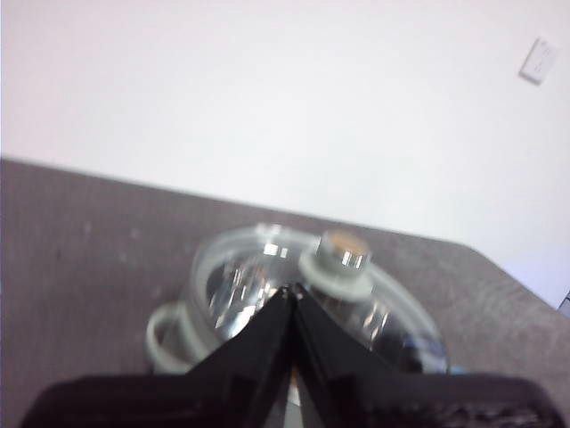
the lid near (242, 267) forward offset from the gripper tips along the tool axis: 23.2 cm
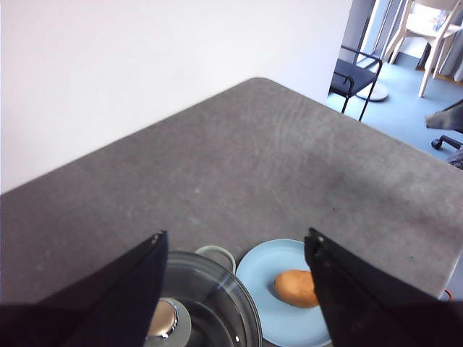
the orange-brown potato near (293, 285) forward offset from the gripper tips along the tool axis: 32.8 cm
